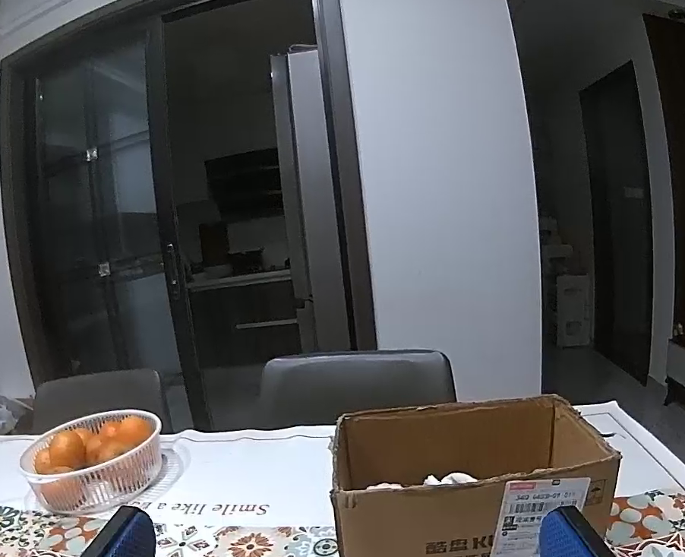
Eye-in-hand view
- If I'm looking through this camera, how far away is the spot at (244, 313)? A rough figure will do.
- 363 centimeters
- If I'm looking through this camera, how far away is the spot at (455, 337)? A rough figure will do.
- 157 centimeters
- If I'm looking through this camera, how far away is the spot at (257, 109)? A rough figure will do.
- 362 centimeters
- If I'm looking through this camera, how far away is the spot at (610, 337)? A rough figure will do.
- 311 centimeters
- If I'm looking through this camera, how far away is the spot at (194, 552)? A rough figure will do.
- 45 centimeters
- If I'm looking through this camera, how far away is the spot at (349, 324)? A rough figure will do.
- 168 centimeters
